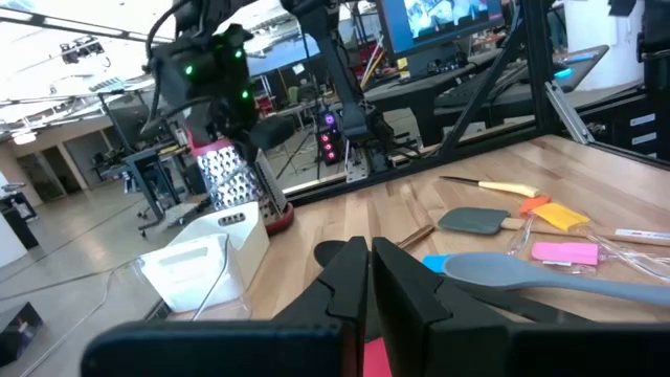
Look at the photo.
Which is nearest the camera out of the spot at (x=49, y=21) and the spot at (x=607, y=138)? Answer in a sentence. I'd say the spot at (x=607, y=138).
How much more distant from the viewpoint is the spot at (x=440, y=28) than the spot at (x=428, y=201)? Tell me briefly. Just about 468 mm.
ok so the spot at (x=182, y=176) and the spot at (x=174, y=44), which one is further away from the camera in this shot
Tell me briefly. the spot at (x=182, y=176)
What's the depth of the spot at (x=514, y=105) in this frame? Tell me briefly. Roughly 821 mm from the viewpoint.
dist the spot at (x=174, y=44) to the spot at (x=49, y=21)? Tell me briefly. roughly 3616 mm
How far is the spot at (x=607, y=138) away from the spot at (x=182, y=176)? Answer in a sentence. It's about 3519 mm.
Length of the straight line joining the spot at (x=440, y=28) and the spot at (x=514, y=105)? Answer in a sentence. The distance is about 400 mm.
